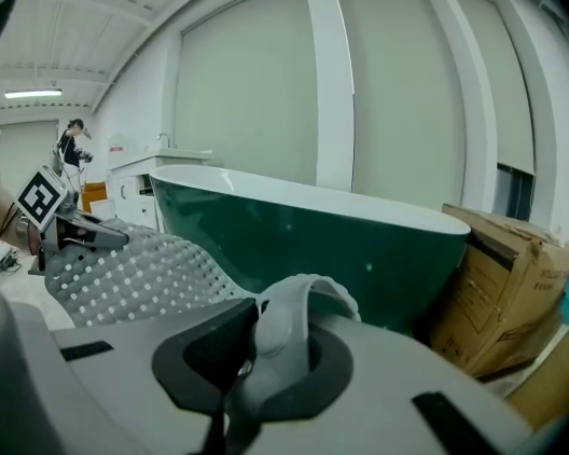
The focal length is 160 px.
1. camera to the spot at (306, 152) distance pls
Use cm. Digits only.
104.5
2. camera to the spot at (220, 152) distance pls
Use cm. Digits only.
125.6
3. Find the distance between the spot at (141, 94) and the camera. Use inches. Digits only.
47.6
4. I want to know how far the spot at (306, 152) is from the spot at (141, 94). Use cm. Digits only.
225.7
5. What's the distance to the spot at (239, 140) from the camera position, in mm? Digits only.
1169
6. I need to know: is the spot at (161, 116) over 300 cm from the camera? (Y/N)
N
